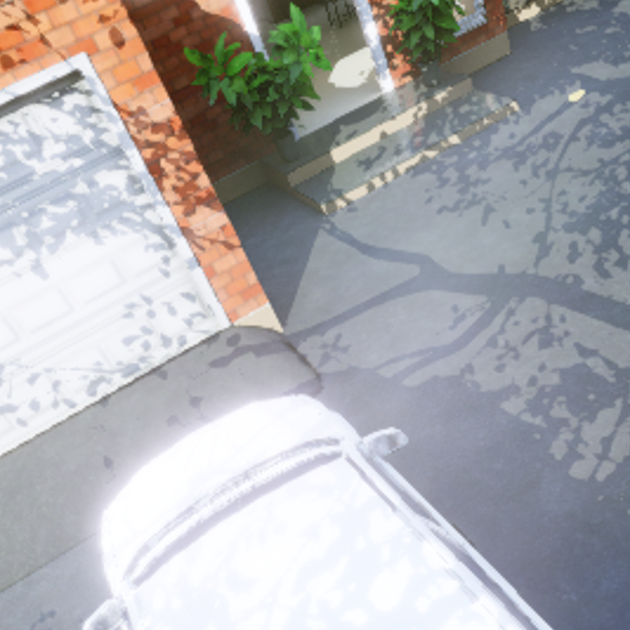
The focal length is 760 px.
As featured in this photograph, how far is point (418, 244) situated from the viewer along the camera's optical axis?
8.10 m

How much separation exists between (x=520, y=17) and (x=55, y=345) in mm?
10085

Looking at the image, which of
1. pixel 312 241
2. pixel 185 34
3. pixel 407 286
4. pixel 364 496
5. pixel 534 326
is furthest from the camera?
pixel 185 34

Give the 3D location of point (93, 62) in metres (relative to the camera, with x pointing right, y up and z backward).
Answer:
(-1.63, 1.85, -6.21)

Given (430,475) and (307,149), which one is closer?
(430,475)

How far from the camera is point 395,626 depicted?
8.57ft

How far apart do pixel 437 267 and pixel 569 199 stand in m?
1.57

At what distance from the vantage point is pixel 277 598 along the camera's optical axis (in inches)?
114

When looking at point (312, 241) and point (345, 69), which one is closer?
point (312, 241)

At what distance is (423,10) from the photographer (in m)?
10.1

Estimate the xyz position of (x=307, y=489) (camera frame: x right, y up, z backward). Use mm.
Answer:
(-22, -826, -3457)

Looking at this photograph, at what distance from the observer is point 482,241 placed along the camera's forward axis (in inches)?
301

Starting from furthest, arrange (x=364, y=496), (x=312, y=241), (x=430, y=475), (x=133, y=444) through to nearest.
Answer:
(x=312, y=241), (x=133, y=444), (x=430, y=475), (x=364, y=496)

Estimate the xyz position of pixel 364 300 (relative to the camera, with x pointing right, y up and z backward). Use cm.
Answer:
(52, 10, -755)

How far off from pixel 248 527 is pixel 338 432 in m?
1.23

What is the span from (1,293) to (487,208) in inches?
190

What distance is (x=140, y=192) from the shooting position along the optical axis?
22.2 ft

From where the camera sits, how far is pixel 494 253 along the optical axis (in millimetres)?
7386

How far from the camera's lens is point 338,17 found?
15910 mm

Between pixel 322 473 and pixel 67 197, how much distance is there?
13.1 ft

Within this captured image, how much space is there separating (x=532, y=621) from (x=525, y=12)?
12.5m

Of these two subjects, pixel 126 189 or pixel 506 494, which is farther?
pixel 126 189

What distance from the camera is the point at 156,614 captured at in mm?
3140
